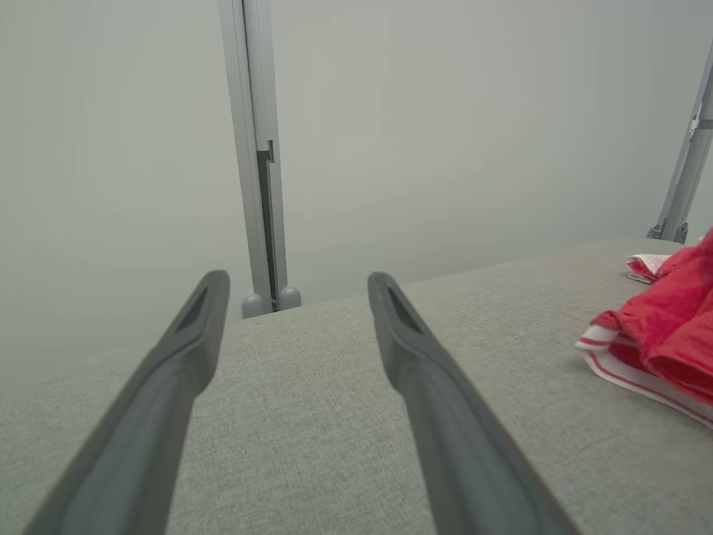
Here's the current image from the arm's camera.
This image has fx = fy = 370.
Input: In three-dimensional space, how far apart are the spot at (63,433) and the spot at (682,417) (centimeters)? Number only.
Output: 39.6
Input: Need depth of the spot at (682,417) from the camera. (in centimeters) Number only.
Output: 24.2
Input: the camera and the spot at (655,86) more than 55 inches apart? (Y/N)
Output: N
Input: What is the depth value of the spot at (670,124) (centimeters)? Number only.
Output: 90.0
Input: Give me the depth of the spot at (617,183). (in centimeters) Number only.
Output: 90.7
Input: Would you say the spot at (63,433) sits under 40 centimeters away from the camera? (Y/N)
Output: Y
